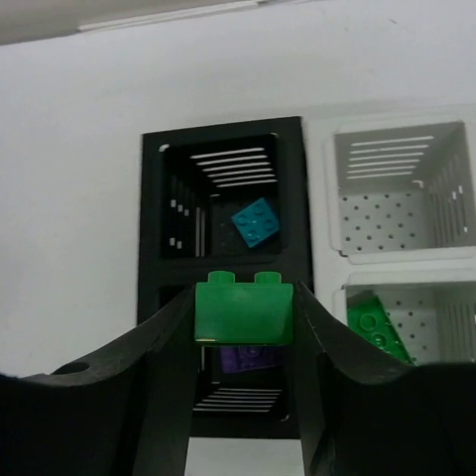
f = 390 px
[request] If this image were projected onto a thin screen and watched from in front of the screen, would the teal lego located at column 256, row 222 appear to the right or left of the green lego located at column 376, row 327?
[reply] left
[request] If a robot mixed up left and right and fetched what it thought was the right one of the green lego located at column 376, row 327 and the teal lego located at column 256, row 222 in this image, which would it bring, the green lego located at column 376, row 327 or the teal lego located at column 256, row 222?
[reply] the teal lego
